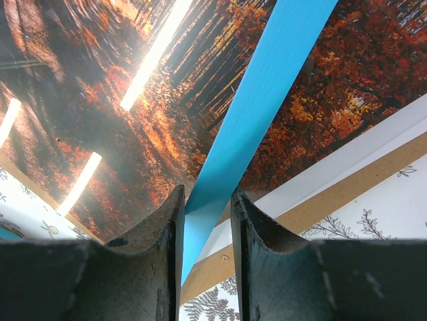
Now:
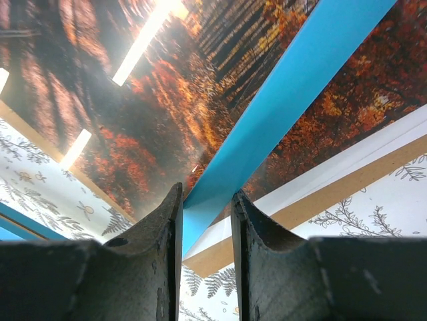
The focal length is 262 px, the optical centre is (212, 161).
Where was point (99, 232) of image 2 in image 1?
hidden
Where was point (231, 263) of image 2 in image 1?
[208, 290]
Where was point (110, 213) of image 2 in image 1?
[75, 233]
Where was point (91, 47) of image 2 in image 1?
[41, 53]
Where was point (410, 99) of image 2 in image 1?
[389, 100]
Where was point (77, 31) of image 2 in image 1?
[24, 36]
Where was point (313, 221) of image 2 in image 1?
hidden
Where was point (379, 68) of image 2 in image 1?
[351, 66]
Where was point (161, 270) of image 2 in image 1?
on the gripper
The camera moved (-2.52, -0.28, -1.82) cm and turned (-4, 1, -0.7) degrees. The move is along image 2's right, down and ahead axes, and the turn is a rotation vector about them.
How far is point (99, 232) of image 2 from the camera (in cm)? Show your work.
Same point in image 1: hidden, so can't triangulate
Depth ≈ 24.9 cm
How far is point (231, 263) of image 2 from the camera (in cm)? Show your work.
Same point in image 1: (208, 290)
Lens distortion: small
With the camera's turn undone = (208, 290) rotated by (4, -1, 0.7) degrees = (202, 268)
Disparity in x = 202 - 231 = -29 px
Pixels from centre = 202 - 212 = -10 px
Depth = (focal length * move right - pixels from centre * move ahead) / disparity = (262 * (-2.52) - (-10) * (-1.82)) / (-29) = (-660.24 - 18.2) / (-29) = -678.44 / (-29) = 23.4 cm
